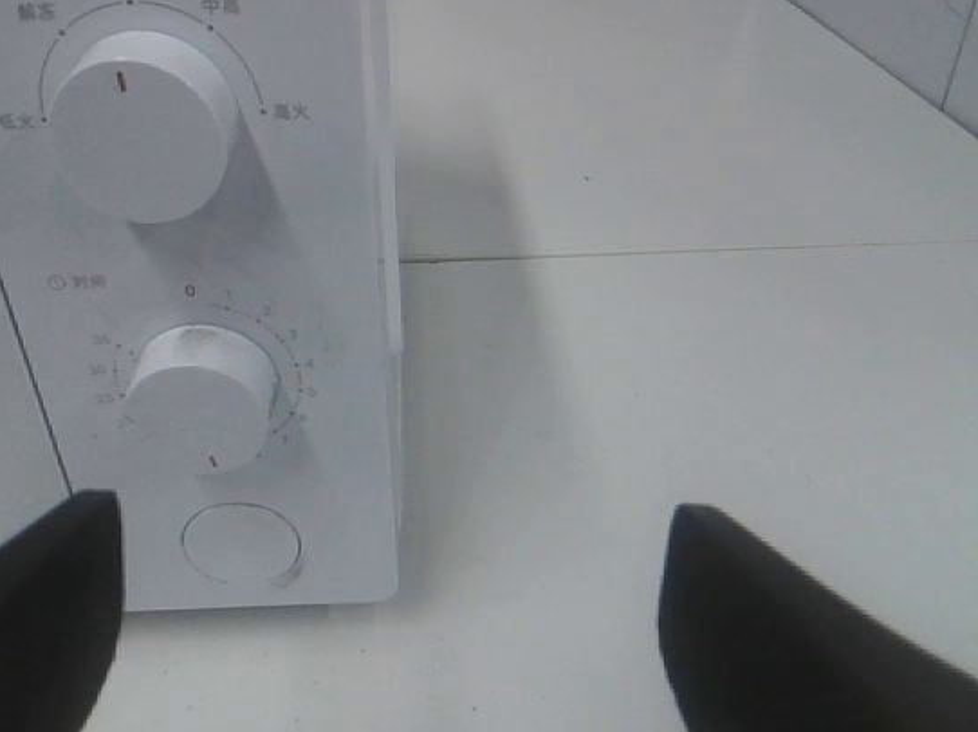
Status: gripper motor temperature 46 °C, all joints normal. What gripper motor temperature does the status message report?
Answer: The gripper motor temperature is reported as 46 °C.
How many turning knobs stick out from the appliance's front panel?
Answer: Two knobs stick out from the panel.
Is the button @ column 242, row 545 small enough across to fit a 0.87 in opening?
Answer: No
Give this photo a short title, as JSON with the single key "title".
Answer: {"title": "Control Panel of a White Microwave on a Pale Counter"}
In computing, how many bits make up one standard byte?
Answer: A standard byte is made up of eight bits.
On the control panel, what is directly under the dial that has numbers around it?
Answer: A round, flat button outlined by a circle is directly under the numbered dial.
